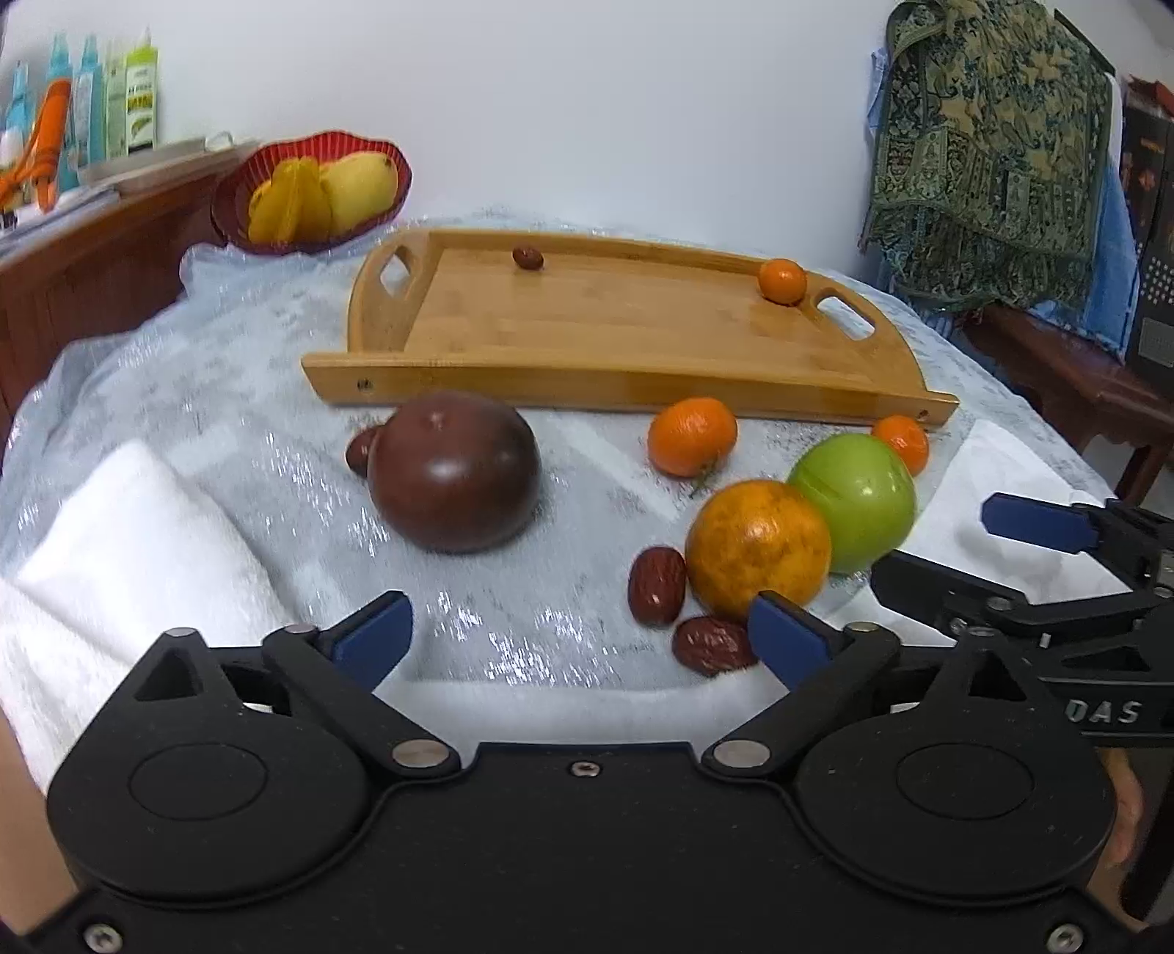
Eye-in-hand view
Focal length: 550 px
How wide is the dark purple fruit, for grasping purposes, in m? 0.065
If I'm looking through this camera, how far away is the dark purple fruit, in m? 0.181
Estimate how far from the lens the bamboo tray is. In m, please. 0.264
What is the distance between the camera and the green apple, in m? 0.194
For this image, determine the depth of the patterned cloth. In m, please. 0.595
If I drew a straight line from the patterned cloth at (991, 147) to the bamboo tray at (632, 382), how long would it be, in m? 0.869
